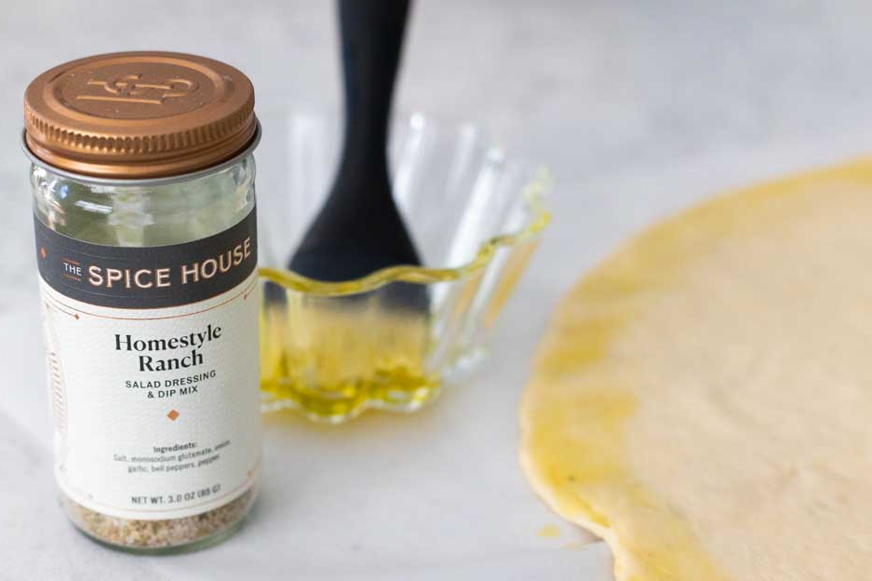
The spice jar @ (148, 294) measures 4.6 centimetres across.
In the real world, the longest dimension of the copper metal lid @ (138, 114) is about 4.7 centimetres.
The true length of the spice jar @ (148, 294), not its pixel size, is 10.7 centimetres.
To fit around the glass bowl @ (392, 303), the fingers should spread 9.3 centimetres.
Looking at the glass bowl @ (392, 303) and the copper metal lid @ (138, 114), the one further back is the glass bowl.
The z-distance from the camera to the black label band @ (147, 267) is 41.6 centimetres.
Taking depth into account, the black label band @ (147, 267) and the spice jar @ (148, 294) are 0.6 centimetres apart.
